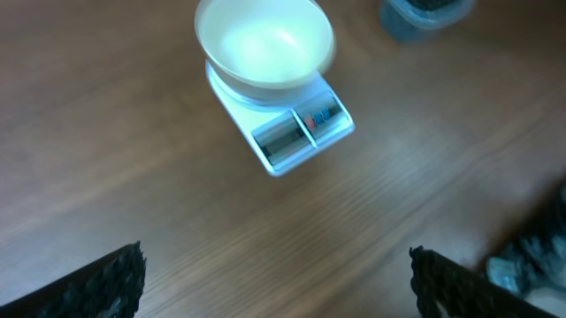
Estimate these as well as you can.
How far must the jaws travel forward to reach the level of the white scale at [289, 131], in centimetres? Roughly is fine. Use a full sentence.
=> The approach-axis offset between the TCP and the white scale at [289, 131] is 30 cm.
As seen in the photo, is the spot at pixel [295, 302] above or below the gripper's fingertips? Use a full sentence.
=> In the photo, the spot at pixel [295, 302] is below the gripper's fingertips.
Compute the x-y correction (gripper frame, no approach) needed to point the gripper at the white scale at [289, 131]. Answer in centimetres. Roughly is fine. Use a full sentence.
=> Aligning the claw with the white scale at [289, 131] in the end effector's frame takes 1 cm right and 7 cm down.
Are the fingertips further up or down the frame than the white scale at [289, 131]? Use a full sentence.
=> In the frame, the fingertips appear further down.
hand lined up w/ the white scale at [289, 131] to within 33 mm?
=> no
